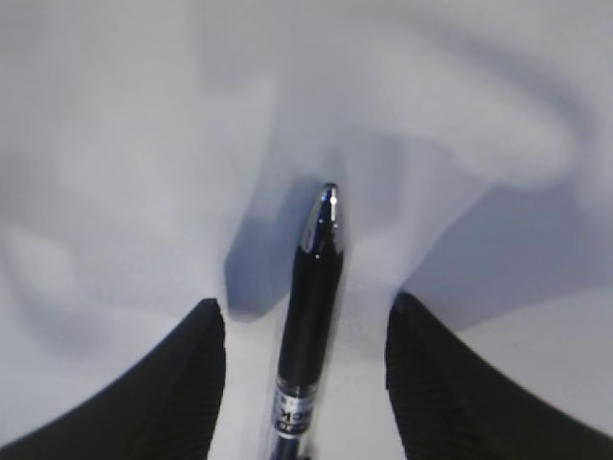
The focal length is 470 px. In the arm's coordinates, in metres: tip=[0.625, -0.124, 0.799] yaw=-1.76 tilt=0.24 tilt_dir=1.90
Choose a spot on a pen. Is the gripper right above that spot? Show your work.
Pen: at (318, 261)
Spot straight below the gripper: (303, 310)
Gap right in the picture ≈ 0.004 m
Gap up in the picture ≈ 0.019 m
Picture right, in the arm's axes = (cos(yaw), sin(yaw)) = (cos(-1.76), sin(-1.76)) = (-0.188, -0.982)
Picture up, in the arm's axes = (-sin(yaw), cos(yaw)) = (0.982, -0.188)
Move = gap right × picture right + gap up × picture up = 0.004 × (-0.188, -0.982) + 0.019 × (0.982, -0.188) = (0.018, -0.007) m
New position = tip + move = (0.625, -0.124) + (0.018, -0.007) = (0.643, -0.131) m
Length of the move = √(0.018² + (-0.007)²) = 0.019 m
Lined up (within 0.02 m)? 0.019 < 0.02, so yes
